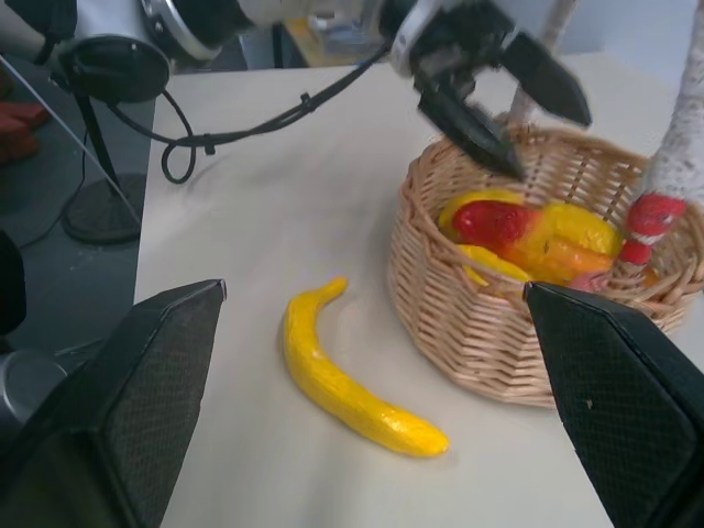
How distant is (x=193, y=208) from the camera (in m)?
0.413

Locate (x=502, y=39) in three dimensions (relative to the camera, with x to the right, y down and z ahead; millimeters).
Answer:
(87, -125, 240)

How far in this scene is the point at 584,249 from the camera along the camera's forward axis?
0.313 metres

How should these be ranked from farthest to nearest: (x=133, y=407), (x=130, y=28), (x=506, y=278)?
(x=130, y=28)
(x=506, y=278)
(x=133, y=407)

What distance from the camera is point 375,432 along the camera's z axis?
0.240 meters

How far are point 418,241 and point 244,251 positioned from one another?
17.7cm

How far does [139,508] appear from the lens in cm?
6.0

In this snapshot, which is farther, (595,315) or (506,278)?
(506,278)

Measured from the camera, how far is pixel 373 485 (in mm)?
240

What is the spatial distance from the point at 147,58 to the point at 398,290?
9.06 inches

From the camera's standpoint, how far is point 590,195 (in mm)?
342

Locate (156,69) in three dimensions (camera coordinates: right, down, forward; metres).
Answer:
(-0.130, -0.133, 0.296)

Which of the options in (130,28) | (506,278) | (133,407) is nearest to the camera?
(133,407)

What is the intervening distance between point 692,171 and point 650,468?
0.164m

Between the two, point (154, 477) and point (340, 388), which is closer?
point (154, 477)

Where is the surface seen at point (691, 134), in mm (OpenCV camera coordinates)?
(138, -51, 171)

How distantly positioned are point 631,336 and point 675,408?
0.043ft

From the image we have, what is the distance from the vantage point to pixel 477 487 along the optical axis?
0.782 ft

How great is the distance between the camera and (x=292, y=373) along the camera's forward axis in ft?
0.869

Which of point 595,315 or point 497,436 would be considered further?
point 497,436

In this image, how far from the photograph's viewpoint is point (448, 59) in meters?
0.235

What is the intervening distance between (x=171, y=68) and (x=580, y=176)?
32.1 centimetres

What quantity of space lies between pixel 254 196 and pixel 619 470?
0.397 metres
